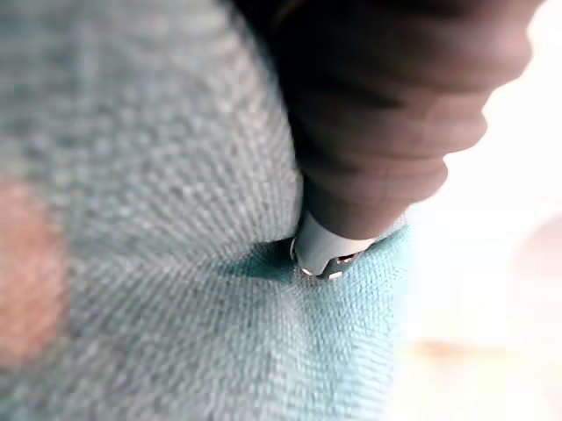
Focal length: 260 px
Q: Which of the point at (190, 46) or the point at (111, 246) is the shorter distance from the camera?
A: The point at (190, 46)
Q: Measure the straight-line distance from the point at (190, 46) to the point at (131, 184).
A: 0.040 m
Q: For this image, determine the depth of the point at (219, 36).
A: 0.068 m
